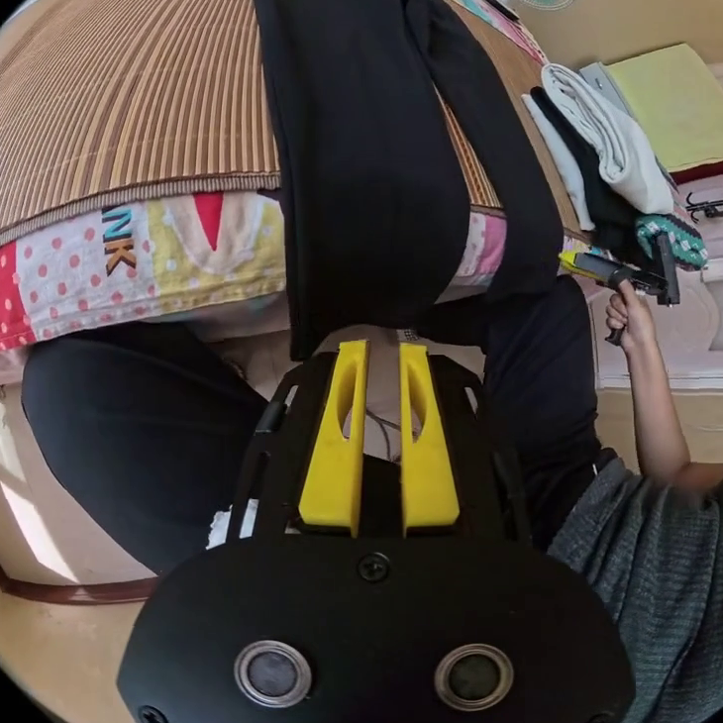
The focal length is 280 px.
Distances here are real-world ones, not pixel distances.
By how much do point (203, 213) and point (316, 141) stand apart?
0.11m

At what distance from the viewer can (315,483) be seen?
0.07 m

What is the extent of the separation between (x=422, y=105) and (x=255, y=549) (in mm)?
367

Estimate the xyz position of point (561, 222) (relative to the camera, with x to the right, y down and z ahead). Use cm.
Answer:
(32.7, -23.0, 35.1)

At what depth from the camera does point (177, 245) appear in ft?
0.60

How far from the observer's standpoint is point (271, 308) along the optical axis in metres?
0.29

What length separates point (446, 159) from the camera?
23.2cm

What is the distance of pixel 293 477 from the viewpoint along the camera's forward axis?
7.1 centimetres

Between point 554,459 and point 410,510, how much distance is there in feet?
1.25

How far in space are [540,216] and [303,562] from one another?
0.47 m

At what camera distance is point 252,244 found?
0.687ft

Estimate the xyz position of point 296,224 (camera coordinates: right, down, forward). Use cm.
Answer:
(-5.0, -10.1, 19.1)

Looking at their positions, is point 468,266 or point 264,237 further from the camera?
point 468,266

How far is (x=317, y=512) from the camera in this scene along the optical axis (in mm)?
63

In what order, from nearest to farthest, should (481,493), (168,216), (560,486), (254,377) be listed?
1. (481,493)
2. (168,216)
3. (560,486)
4. (254,377)

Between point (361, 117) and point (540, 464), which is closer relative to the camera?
point (361, 117)

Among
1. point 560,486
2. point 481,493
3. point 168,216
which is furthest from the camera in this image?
point 560,486

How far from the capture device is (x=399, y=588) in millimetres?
44

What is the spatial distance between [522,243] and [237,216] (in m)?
0.36

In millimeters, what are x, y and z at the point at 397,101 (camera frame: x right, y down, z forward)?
(31, -266, 209)

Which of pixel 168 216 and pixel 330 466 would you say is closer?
pixel 330 466

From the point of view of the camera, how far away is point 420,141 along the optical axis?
0.22 m

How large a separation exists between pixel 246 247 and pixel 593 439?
0.51 meters
